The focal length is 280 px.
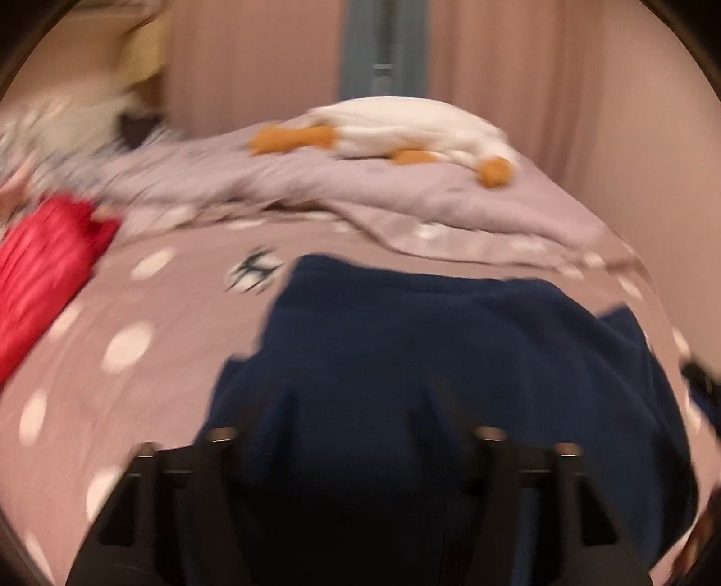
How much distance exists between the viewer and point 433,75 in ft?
2.804

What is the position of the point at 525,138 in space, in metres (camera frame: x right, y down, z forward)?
(0.792, -0.821, 0.974)

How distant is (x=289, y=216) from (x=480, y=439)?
0.454 m

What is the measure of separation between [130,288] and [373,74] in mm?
1225

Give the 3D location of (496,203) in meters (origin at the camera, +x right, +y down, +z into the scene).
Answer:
(0.264, -0.206, 0.464)

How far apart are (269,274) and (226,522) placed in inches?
12.58

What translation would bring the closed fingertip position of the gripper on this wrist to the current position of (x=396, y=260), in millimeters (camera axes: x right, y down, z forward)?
(50, -102, 244)

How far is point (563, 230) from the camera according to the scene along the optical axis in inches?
17.85

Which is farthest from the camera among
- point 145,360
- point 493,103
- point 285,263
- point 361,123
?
point 493,103

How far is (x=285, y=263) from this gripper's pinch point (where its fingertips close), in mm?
265

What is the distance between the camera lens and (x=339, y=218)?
0.446 metres

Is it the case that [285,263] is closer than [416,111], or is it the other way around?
[285,263]

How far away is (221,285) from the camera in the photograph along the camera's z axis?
31.5 centimetres

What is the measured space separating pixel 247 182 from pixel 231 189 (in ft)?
0.151

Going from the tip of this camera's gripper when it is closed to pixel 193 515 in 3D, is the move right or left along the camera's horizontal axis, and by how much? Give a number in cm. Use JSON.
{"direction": "left", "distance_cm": 3.9}

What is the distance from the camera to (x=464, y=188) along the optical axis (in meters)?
0.475

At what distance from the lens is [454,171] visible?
1.649ft

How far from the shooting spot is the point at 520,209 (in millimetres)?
466

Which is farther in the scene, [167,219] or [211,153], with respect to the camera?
[211,153]

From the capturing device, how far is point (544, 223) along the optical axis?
1.499ft

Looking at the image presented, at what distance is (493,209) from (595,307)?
25.8cm

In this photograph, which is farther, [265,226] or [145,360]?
[265,226]

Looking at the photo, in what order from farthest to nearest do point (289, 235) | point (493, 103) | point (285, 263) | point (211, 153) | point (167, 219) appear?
point (493, 103) → point (211, 153) → point (167, 219) → point (289, 235) → point (285, 263)

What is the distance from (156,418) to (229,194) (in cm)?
48.1

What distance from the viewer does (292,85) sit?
95.4 cm

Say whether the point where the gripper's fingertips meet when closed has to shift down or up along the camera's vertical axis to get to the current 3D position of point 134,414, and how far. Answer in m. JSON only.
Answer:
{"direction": "down", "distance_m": 0.055}

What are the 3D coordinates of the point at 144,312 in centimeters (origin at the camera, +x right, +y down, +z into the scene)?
(-26.5, 0.3, 26.9)
